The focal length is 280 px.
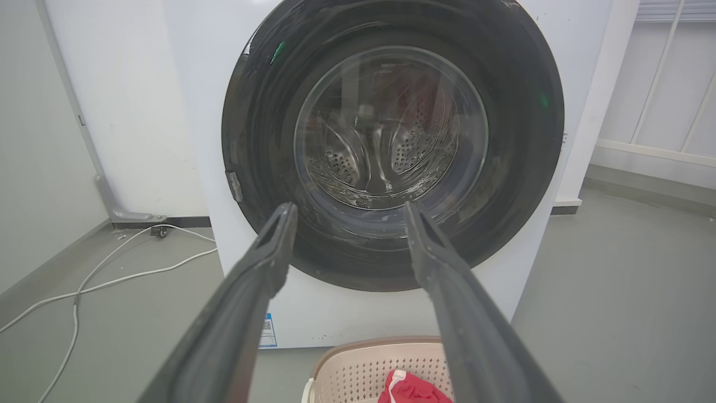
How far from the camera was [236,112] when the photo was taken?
36.8 centimetres

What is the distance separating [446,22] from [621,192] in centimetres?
162.9

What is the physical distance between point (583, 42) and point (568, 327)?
68.3cm

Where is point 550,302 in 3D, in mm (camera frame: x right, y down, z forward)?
(556, 311, 764)

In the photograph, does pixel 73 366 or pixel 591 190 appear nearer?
pixel 73 366

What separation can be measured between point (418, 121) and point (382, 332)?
45.2cm

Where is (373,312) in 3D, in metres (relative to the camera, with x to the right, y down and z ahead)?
(0.040, 0.248, 0.573)

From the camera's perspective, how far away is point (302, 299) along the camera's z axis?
21.62 inches

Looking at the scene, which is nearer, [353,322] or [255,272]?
[255,272]

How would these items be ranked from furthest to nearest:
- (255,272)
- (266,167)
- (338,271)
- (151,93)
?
(151,93) > (338,271) > (266,167) > (255,272)

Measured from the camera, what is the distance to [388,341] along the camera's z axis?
50.5 centimetres

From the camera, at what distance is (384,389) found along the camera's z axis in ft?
1.74

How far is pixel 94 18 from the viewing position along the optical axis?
79.3 centimetres

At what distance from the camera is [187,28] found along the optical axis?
1.137 ft

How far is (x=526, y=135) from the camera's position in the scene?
1.291 feet

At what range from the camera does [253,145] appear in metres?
0.39

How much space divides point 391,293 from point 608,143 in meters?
1.72

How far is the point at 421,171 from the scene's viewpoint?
499 mm

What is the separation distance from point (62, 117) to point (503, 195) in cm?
130.7

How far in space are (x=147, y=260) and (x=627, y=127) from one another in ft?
7.69

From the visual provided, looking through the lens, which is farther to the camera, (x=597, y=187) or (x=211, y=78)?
(x=597, y=187)

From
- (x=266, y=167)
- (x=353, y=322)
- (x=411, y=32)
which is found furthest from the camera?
(x=353, y=322)

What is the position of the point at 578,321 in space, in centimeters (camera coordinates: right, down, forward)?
(59.3, 33.8, 70.2)
